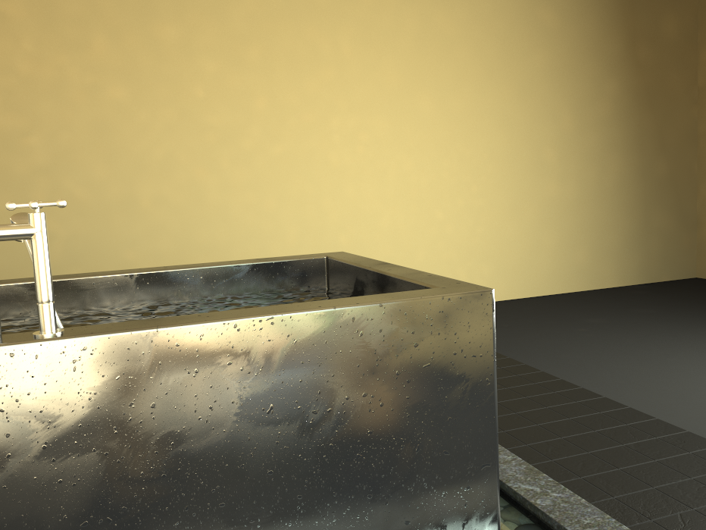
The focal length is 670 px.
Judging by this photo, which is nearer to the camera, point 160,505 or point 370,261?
point 160,505

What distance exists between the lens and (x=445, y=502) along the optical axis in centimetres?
152

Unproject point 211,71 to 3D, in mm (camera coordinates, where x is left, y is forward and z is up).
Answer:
(951, 4506, 1300)

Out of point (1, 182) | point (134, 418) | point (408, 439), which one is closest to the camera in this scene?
point (134, 418)

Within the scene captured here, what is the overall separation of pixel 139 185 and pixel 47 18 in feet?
3.76

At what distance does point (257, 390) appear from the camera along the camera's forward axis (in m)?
1.35

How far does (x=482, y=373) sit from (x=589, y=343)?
8.82ft

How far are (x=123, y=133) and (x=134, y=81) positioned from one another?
35 cm

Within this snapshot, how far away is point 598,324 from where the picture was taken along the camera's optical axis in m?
4.42

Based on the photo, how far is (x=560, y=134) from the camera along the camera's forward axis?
547 cm

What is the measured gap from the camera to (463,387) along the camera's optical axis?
4.95 feet

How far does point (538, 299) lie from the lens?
5.40m

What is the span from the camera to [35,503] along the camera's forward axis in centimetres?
123

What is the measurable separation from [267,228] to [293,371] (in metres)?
3.44

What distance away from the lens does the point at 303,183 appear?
4.79 metres

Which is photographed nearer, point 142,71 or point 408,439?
point 408,439

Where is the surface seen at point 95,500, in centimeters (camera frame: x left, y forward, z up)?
(48, 126, -44)

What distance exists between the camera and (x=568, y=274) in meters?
5.63

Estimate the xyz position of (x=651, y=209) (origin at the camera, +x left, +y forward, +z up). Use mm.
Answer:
(-2616, 5862, 484)

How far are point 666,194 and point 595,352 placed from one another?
9.15 ft

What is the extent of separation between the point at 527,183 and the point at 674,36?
1.93 m

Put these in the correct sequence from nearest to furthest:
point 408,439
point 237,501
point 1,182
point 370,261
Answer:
point 237,501, point 408,439, point 370,261, point 1,182
